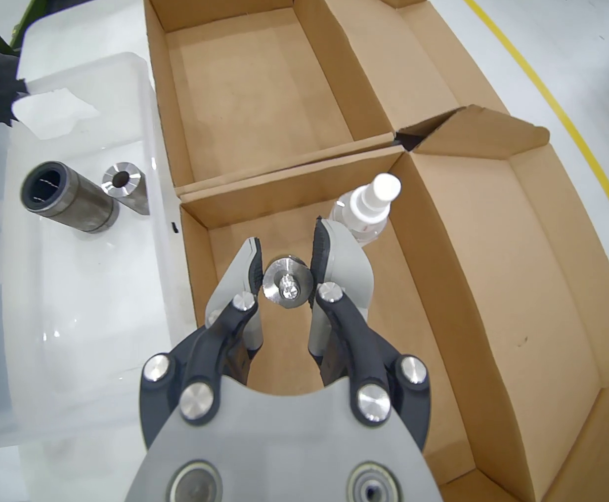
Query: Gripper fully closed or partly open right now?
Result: Partly open, around a part
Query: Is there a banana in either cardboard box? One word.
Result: No
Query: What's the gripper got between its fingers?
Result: A round silver metal part
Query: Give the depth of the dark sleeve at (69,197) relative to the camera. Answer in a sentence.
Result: It's about 19.4 cm away.
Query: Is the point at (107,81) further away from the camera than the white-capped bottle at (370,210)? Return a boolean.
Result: true
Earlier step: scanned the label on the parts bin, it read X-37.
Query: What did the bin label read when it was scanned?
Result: X-37
